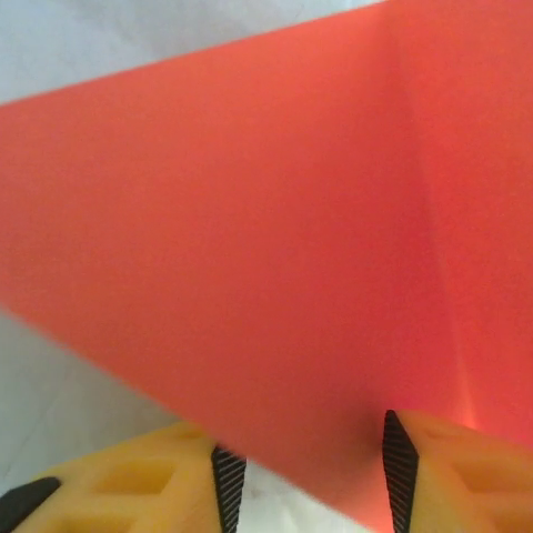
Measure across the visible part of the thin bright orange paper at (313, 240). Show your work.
Physical size ≈ 10.0 cm
Opposite edges: (313, 22), (313, 493)
Size in the image = 493 - 22 = 471 px
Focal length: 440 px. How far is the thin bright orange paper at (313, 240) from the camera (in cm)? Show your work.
Distance = focal length * physical size / size in the image = 440 * 10.0 / 471 = 9.3 cm
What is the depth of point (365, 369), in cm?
10.0
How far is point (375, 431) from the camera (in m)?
0.10
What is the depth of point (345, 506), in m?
0.10
